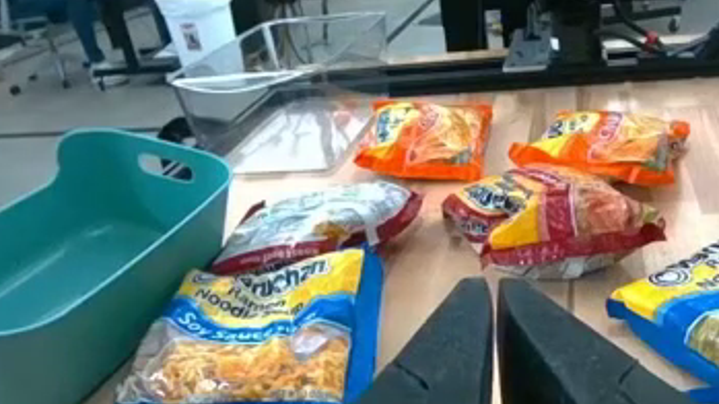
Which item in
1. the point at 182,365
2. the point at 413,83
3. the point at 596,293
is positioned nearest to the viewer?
the point at 182,365

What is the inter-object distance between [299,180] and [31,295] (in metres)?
0.233

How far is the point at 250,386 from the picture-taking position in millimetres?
326

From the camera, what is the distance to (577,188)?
0.405 metres

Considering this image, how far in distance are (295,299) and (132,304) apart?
0.092 metres

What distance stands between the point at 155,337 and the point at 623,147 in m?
0.337

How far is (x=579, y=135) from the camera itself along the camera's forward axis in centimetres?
49.9

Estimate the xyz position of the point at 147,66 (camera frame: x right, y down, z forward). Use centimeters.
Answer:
(-143.7, -92.8, 473.4)

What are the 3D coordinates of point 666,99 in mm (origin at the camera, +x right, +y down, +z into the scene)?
(305, -101, 631)

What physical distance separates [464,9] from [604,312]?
0.869 meters

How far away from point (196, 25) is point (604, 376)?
14.502ft

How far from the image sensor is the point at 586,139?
1.607 feet

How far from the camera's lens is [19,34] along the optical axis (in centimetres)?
550.2

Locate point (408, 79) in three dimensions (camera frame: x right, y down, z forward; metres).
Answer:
(0.060, -0.145, 0.788)

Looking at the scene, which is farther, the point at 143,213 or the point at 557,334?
the point at 143,213

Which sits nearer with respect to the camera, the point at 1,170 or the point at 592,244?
the point at 592,244

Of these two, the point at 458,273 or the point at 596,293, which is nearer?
the point at 596,293

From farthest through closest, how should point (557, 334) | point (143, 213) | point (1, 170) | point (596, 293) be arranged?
point (1, 170) → point (143, 213) → point (596, 293) → point (557, 334)

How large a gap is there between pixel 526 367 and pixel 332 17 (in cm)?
67.4

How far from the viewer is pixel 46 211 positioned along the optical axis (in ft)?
1.645

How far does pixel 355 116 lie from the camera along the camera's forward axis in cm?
67.8

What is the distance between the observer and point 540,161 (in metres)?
0.485

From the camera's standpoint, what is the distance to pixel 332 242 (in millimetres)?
433
